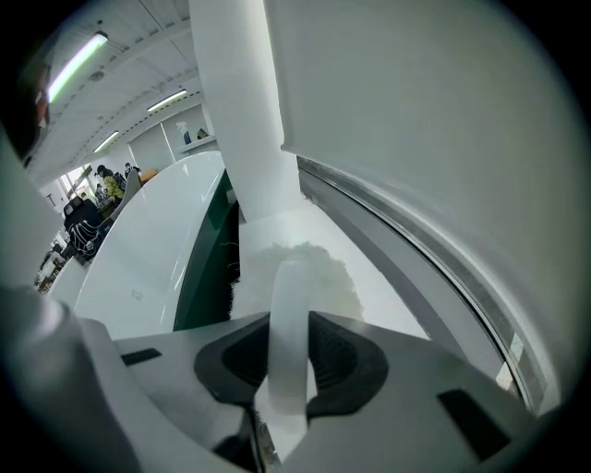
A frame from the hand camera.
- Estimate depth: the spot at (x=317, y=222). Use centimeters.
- Roughly 33.6 cm
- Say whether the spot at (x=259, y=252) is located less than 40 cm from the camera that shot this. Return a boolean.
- True
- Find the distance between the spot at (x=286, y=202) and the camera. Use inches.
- Roughly 15.1 in
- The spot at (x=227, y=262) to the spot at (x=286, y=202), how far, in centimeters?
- Roughly 23.2 cm
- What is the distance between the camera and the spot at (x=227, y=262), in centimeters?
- Roughly 35.1 cm
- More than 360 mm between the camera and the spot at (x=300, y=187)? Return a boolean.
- True
